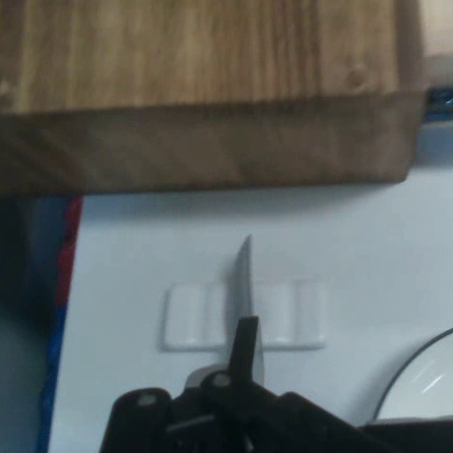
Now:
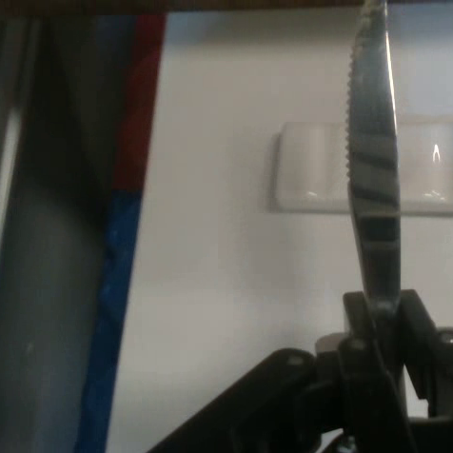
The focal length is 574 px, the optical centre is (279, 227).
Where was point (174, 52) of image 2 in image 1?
[89, 226]
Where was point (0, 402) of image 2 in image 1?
out of view
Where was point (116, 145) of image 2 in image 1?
[56, 268]
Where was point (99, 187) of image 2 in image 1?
[40, 306]
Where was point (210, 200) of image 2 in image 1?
[117, 344]
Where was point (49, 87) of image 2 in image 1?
out of view
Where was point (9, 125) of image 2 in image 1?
out of view
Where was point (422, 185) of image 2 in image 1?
[275, 330]
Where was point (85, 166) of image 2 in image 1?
[27, 290]
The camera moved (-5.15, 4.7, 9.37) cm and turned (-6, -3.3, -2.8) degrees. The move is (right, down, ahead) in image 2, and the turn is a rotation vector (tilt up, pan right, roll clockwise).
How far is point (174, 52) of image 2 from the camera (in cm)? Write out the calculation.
In image 1: (89, 226)
Lens distortion: small
With the camera's turn undone = (89, 226) rotated by (6, 3.3, 2.8) degrees = (126, 158)
Parallax in y = 158 − 52 = 106 px
Pixels from centre = 158 − 227 = -69 px
Depth = (focal length × move down − pixels from centre × move ahead) / parallax = (574 × 4.7 − (-69) × 9.37) / 106 = (2697.8 − (-646.53)) / 106 = 3344.33 / 106 = 31.6 cm
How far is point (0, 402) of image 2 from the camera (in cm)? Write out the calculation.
In image 1: out of view, so can't triangulate
Depth ≈ 44.9 cm
